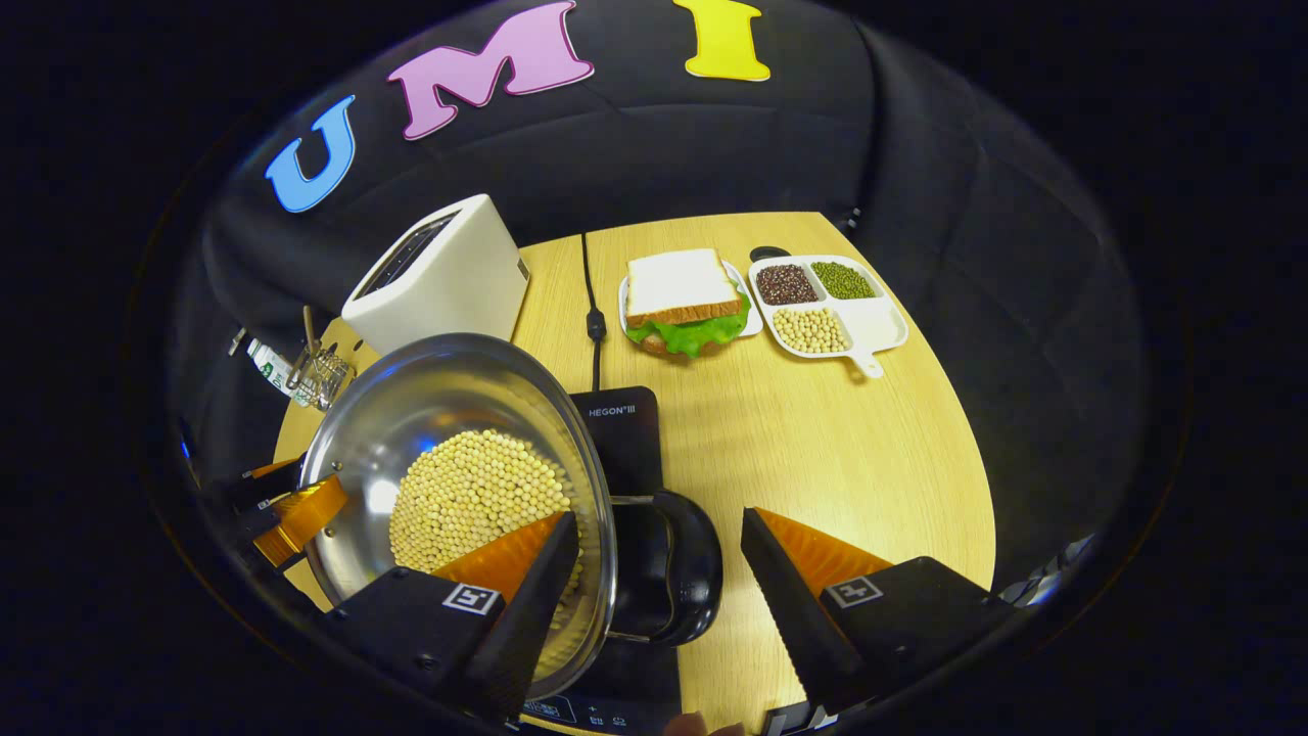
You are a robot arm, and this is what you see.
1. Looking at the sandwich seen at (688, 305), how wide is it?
Just about 4.3 in.
